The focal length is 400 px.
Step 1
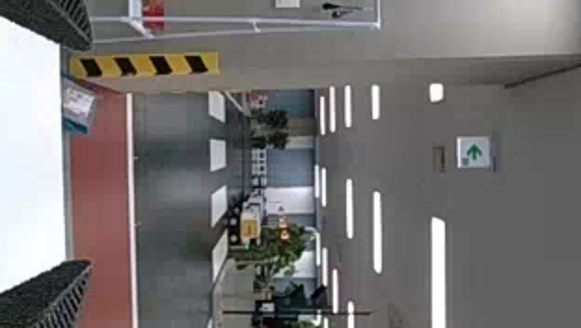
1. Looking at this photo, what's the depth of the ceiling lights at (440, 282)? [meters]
4.13
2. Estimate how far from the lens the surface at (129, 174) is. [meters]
2.96
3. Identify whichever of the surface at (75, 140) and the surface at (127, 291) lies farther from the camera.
surface at (127, 291)
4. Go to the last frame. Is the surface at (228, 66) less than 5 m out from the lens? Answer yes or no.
Yes
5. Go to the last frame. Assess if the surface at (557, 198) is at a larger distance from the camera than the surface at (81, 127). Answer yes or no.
Yes
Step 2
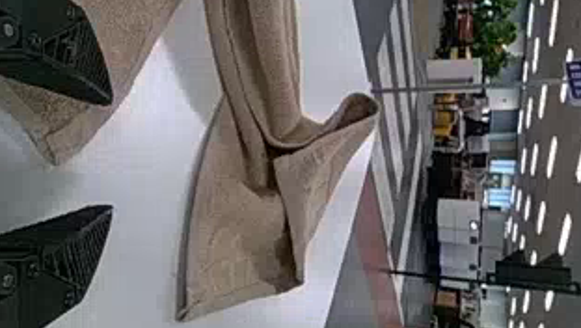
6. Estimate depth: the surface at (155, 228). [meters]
0.26
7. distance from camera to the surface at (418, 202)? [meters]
7.84
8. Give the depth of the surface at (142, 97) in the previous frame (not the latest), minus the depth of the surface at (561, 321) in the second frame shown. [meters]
-4.09
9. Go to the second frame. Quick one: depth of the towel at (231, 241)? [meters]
0.31
